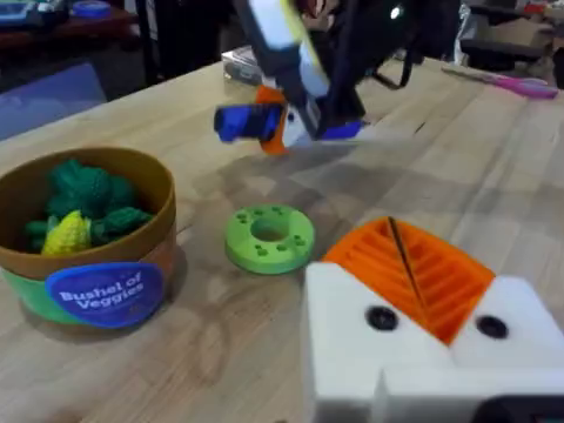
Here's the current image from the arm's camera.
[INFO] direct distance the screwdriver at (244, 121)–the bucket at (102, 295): 23.3 centimeters
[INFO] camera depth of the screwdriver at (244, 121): 45.0 centimeters
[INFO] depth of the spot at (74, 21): 137.3 centimeters
